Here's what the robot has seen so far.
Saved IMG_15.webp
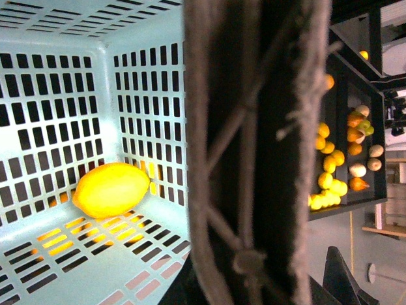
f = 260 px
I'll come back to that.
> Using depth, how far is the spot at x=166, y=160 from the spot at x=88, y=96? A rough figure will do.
0.12 m
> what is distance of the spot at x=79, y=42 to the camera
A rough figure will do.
0.29 m
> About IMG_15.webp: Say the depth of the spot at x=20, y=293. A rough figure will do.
0.22 m
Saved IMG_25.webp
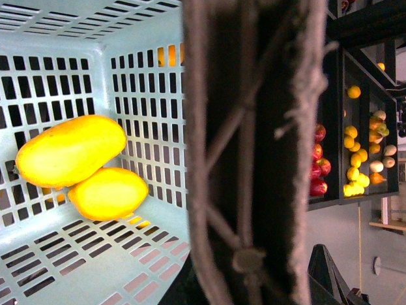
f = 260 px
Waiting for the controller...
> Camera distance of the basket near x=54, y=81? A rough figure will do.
0.28 m
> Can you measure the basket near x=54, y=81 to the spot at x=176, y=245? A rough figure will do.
0.22 m
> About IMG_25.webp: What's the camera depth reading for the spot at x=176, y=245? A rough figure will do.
0.27 m
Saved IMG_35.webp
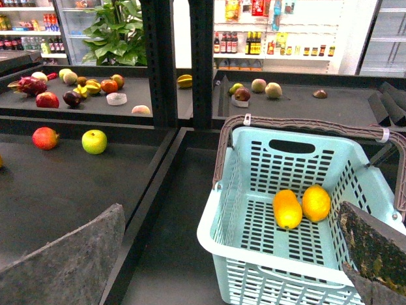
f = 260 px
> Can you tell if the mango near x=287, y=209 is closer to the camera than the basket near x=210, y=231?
nope
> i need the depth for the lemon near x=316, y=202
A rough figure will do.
0.60 m
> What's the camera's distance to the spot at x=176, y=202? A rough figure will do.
0.69 m
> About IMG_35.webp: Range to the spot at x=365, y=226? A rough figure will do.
0.08 m
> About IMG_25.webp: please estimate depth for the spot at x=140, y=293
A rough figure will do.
0.22 m
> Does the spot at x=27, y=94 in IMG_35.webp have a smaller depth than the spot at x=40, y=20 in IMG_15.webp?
nope
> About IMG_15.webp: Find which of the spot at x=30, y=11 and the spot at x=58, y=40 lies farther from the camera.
the spot at x=58, y=40
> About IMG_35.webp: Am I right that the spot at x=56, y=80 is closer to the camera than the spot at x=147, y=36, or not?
nope
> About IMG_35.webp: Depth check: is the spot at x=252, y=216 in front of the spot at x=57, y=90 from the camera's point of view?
yep
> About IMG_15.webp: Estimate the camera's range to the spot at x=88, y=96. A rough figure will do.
0.31 m
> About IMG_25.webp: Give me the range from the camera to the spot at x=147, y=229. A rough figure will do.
0.30 m
